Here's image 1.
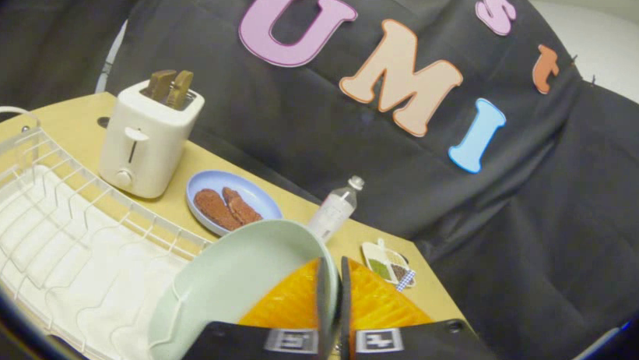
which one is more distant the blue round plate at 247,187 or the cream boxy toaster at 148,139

The blue round plate

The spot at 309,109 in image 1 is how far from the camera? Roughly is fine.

Around 0.76 m

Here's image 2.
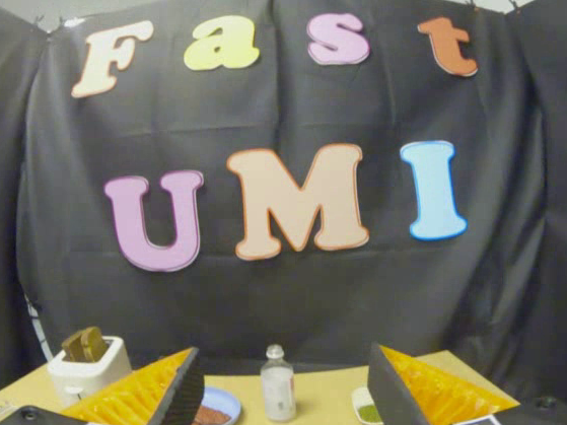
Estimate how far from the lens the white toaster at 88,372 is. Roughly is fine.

Around 0.46 m

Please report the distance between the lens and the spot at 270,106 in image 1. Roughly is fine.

Around 0.74 m

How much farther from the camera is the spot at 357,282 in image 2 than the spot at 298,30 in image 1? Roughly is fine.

0.24 m

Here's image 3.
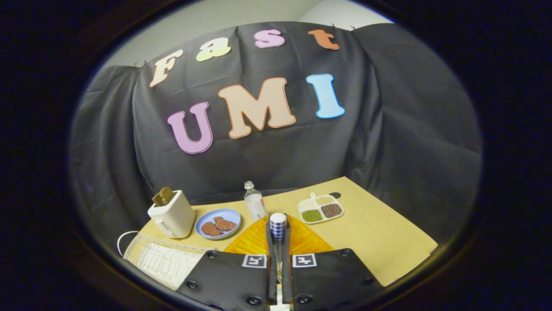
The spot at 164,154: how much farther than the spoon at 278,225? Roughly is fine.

Around 0.61 m

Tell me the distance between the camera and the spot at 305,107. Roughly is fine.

Around 0.72 m

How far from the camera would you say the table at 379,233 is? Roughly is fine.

Around 0.30 m

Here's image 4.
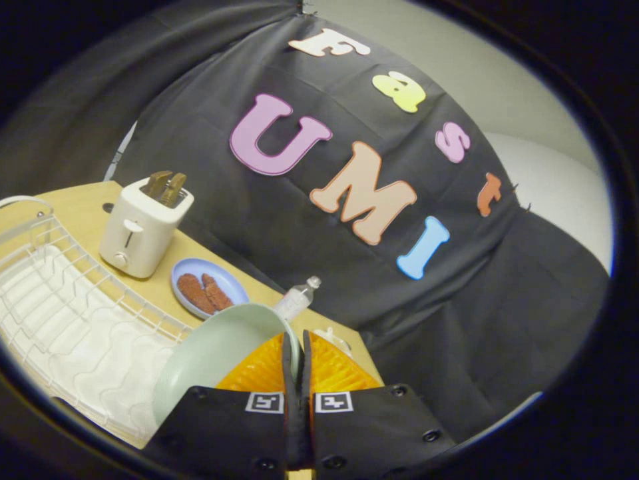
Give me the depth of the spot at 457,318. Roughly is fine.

Around 0.96 m

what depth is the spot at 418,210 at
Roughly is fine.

Around 0.88 m

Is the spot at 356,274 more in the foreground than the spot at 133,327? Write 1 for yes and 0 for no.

0

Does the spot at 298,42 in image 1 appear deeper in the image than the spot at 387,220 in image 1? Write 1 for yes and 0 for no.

0

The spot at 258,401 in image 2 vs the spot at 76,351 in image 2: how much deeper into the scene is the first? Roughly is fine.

Around 0.11 m

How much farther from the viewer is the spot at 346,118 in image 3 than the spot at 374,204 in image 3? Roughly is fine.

Around 0.29 m

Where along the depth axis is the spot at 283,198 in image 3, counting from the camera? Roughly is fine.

Around 0.64 m

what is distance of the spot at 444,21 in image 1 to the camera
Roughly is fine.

Around 0.65 m

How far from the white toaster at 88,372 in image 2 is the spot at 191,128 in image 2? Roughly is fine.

Around 0.77 m

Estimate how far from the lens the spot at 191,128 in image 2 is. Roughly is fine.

Around 0.92 m

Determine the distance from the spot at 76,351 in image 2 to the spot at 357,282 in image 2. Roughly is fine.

Around 0.73 m

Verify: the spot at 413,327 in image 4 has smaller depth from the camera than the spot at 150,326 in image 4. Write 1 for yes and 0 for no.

0

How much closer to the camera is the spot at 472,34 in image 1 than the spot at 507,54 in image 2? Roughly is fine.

0.22 m

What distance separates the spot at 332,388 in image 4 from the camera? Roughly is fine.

Around 0.07 m

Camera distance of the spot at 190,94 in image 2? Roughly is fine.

Around 0.93 m

